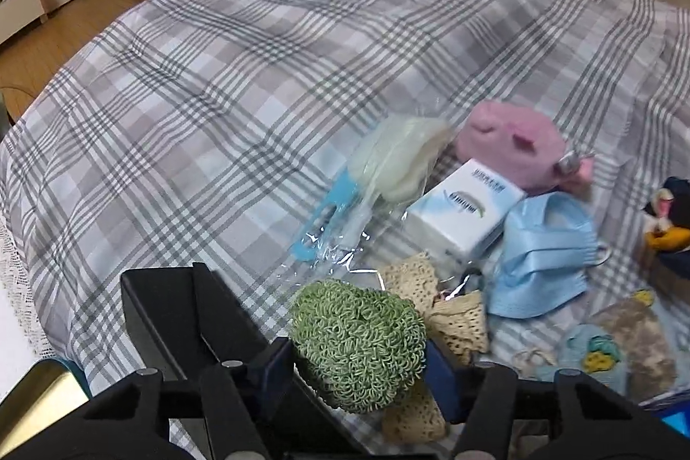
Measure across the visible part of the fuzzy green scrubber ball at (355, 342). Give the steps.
Actual size ≈ 4.5 cm
Endpoints: (340, 407), (369, 289)
Size in pixels = √((369 - 340)² + (407 - 289)²) = 122 px
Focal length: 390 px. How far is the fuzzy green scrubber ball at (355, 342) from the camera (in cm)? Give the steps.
Depth = focal length × actual size / size in pixels = 390 × 4.5 / 122 = 14.4 cm
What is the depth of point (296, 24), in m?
0.366
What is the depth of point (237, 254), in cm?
25.9
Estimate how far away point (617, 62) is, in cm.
38.6
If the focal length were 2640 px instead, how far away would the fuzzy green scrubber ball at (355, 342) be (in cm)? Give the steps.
Depth = focal length × actual size / size in pixels = 2640 × 4.5 / 122 = 97.4 cm
